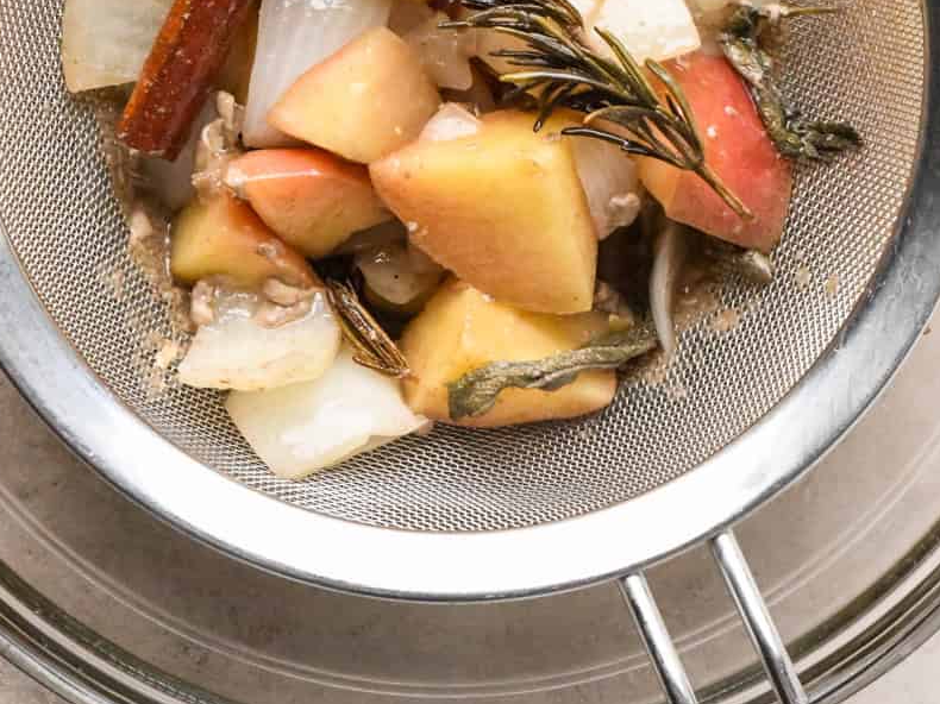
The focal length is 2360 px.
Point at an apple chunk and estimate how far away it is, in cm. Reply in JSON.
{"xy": [497, 211], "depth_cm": 42.4}
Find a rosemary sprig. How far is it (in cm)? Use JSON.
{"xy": [522, 12], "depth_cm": 42.2}
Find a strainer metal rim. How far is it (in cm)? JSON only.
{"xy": [11, 283], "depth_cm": 43.3}
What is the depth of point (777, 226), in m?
0.452
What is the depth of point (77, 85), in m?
0.457
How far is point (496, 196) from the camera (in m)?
0.423
